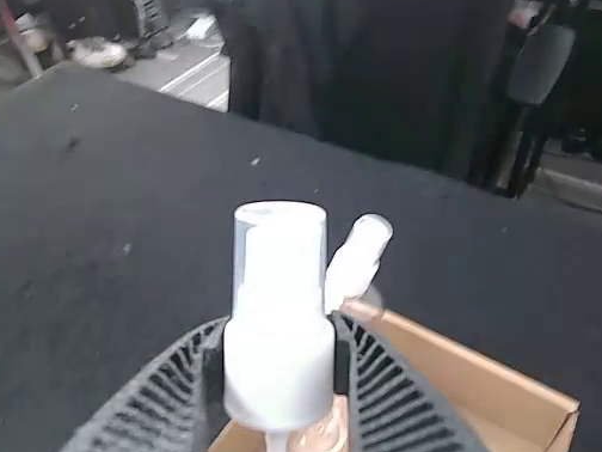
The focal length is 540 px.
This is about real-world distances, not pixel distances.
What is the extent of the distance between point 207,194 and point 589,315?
307mm

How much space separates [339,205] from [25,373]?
259 mm

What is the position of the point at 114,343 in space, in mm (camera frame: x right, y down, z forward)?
(-128, 81, 373)

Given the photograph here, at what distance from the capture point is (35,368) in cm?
36.4

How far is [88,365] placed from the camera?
364mm

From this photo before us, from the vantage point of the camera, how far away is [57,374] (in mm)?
361

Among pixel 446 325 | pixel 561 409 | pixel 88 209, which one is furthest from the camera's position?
pixel 88 209

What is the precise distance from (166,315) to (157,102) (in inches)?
10.53

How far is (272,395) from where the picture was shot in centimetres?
11.6

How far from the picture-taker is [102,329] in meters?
0.382

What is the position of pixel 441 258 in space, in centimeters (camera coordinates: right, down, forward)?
(10.6, 2.5, 40.5)

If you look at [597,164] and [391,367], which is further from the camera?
[597,164]

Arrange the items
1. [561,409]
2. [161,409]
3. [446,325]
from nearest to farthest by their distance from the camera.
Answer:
[161,409], [561,409], [446,325]

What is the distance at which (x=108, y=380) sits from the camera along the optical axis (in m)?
0.355

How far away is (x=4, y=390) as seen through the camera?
1.167 feet

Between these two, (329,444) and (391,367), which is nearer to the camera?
(391,367)

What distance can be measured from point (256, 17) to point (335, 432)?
480 mm

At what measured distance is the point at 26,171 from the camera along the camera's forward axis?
1.670ft

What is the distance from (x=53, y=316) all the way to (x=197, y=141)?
0.681 feet

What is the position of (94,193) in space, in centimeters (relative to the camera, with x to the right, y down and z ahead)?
(-18.2, -2.9, 48.1)

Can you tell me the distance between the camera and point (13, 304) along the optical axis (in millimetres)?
402

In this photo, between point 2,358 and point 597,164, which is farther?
point 597,164

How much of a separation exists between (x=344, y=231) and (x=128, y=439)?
0.350m
